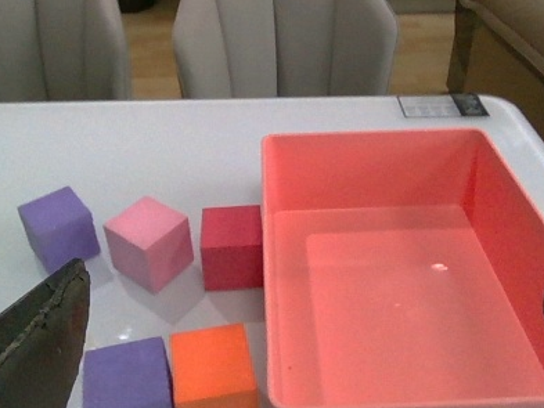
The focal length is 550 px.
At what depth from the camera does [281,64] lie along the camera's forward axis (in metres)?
1.081

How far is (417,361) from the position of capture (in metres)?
0.491

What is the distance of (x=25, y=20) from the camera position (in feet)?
3.611

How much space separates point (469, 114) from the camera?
2.833ft

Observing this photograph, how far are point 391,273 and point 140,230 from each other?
0.258 meters

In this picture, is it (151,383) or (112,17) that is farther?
(112,17)

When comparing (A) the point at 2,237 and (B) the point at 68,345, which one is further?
(A) the point at 2,237

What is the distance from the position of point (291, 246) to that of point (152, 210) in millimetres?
154

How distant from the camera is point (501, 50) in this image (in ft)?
4.940

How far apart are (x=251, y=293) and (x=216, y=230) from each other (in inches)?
2.93

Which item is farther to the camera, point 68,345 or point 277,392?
point 277,392

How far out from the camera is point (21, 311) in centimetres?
8.4

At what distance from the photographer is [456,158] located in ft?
2.033

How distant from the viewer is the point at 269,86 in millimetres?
1092

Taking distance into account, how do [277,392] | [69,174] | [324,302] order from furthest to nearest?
1. [69,174]
2. [324,302]
3. [277,392]

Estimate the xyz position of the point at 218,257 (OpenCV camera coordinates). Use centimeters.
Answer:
(-5.2, 5.1, 53.6)

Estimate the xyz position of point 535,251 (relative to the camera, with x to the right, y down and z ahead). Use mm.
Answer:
(235, 42, 494)

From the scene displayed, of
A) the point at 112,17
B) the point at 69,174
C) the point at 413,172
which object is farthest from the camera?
the point at 112,17

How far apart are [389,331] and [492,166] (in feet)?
0.677

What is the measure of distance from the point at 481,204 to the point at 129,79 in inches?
29.72

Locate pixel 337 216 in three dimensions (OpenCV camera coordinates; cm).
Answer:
(7.6, 1.4, 64.8)

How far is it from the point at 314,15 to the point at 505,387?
783 millimetres

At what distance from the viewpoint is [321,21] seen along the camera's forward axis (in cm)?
105.0
